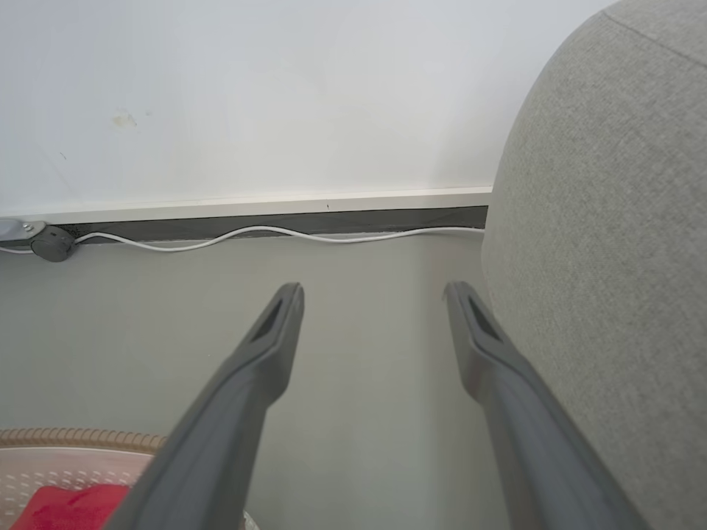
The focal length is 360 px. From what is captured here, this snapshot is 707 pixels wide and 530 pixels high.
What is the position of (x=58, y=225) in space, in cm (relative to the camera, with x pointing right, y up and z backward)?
(-44.9, 6.0, -55.5)

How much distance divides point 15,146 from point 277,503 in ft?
1.782

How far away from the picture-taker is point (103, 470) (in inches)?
9.42

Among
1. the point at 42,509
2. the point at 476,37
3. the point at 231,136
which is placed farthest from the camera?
the point at 231,136

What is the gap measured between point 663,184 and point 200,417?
0.503ft

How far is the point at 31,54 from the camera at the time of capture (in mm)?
382

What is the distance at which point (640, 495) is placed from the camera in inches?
4.60

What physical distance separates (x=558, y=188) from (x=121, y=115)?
473mm

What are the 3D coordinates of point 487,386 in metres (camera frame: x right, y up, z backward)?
(0.030, -0.027, -0.081)

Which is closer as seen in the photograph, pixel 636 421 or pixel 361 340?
pixel 636 421

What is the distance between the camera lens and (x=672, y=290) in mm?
110

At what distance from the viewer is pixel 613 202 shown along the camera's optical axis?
138 mm

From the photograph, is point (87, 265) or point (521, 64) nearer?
point (521, 64)

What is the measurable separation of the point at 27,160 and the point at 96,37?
0.226 meters

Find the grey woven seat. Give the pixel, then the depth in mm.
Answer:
(663,258), 114 mm

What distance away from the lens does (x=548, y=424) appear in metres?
0.066

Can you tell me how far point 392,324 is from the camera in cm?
40.2

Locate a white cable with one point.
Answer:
(258, 228)

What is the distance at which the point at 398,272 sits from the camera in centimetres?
45.4
